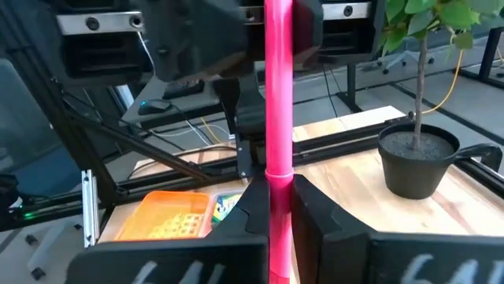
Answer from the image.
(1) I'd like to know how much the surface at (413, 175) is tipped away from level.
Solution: Approximately 78°
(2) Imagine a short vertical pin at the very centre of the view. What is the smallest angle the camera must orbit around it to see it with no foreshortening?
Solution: Approximately 31°
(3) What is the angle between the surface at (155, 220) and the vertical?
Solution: Approximately 84°
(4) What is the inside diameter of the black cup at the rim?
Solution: Approximately 0.118 m
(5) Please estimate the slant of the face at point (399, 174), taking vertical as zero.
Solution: Approximately 12°
